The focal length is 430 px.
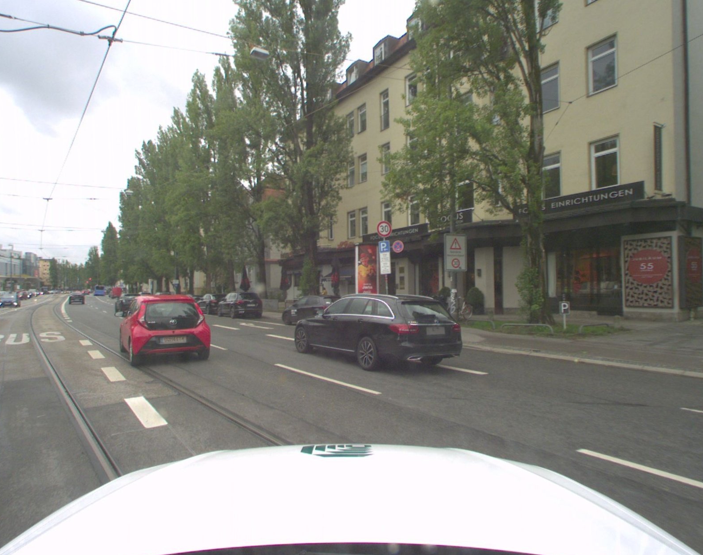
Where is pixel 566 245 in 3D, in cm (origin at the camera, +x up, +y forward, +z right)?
(149, 2106, 1013)

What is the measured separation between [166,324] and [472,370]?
6079 mm

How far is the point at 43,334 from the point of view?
1501cm

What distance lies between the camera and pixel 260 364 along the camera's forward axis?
8741mm

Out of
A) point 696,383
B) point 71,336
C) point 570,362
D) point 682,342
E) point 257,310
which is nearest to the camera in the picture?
point 696,383

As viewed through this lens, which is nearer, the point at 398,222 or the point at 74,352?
the point at 74,352

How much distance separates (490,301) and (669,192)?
346 inches

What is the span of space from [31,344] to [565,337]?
15948mm

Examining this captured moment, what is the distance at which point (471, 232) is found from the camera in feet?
73.6

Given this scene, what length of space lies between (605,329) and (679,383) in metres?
8.01

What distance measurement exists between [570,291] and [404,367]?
668 inches

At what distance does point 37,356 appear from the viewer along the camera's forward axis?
9574mm

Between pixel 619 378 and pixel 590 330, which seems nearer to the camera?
pixel 619 378

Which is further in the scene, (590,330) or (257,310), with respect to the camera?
(257,310)

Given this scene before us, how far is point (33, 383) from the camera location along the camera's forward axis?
6806mm

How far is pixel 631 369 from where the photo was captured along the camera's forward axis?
896 centimetres

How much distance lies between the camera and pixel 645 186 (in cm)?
1721

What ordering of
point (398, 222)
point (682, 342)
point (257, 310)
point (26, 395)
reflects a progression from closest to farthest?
point (26, 395)
point (682, 342)
point (257, 310)
point (398, 222)

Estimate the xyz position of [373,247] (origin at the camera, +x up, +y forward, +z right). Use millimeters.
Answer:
(1673, 24422, 1135)

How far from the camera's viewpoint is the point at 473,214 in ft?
78.6

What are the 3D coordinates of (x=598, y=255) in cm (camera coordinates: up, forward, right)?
(103, 2129, 1176)

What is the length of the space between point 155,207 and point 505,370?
246 feet

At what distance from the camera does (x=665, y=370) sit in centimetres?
871
